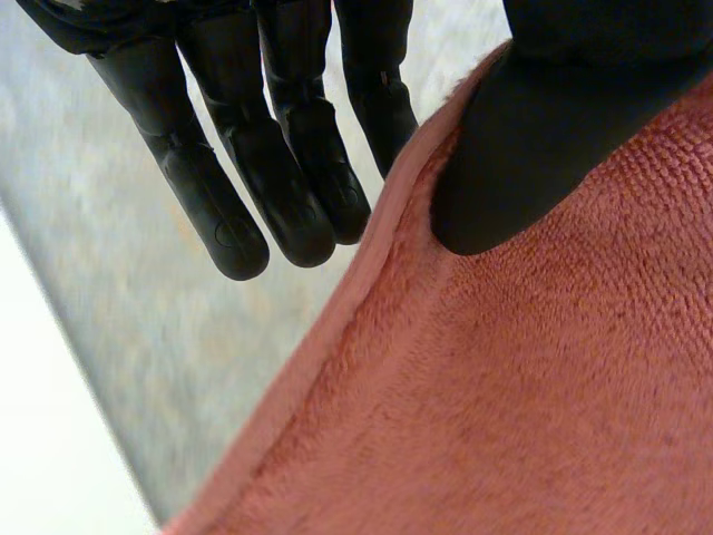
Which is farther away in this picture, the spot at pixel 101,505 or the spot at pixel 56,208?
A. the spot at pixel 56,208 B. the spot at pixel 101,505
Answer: A.
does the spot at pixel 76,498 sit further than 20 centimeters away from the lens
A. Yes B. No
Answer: A.
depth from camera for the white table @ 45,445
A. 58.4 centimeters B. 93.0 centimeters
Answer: A.
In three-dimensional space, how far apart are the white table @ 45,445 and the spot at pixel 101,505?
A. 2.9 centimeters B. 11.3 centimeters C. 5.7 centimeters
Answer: B.
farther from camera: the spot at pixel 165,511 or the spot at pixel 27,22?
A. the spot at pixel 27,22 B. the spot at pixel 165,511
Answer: A.
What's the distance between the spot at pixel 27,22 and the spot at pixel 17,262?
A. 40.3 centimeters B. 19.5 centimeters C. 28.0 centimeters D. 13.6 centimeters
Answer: A.
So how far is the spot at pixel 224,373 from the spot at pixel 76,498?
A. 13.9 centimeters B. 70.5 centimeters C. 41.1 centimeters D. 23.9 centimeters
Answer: D.
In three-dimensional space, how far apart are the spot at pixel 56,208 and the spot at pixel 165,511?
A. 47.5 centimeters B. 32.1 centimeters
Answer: A.
